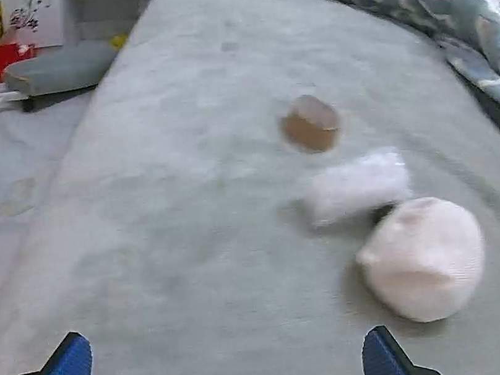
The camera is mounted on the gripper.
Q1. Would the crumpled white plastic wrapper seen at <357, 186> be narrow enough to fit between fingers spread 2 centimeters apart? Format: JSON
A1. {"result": false}

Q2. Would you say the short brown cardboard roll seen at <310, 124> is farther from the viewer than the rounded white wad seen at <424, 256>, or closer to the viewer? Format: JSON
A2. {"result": "farther"}

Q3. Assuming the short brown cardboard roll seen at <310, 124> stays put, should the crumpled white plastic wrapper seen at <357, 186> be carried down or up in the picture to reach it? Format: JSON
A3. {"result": "up"}

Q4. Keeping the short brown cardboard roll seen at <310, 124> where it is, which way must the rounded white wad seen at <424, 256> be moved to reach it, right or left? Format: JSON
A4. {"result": "left"}

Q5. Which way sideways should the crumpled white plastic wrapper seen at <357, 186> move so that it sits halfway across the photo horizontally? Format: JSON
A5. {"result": "left"}

